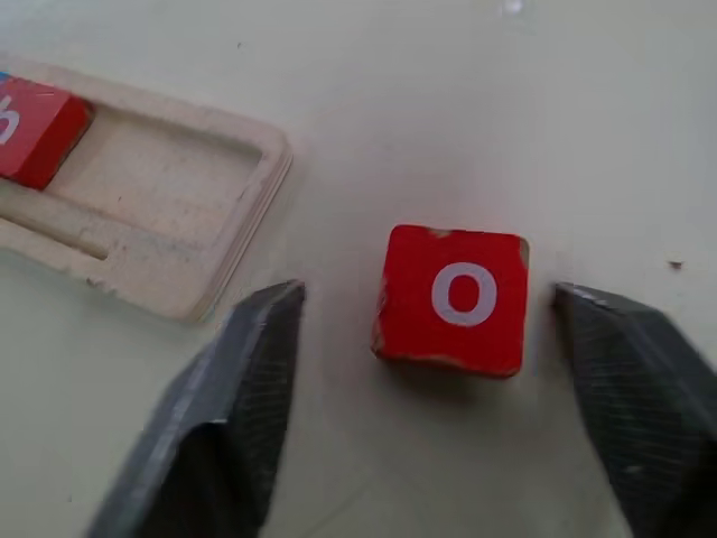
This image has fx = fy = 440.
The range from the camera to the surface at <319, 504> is 3.6 inches.
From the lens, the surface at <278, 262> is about 4.6 inches away.
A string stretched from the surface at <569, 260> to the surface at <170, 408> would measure 3.7 inches.
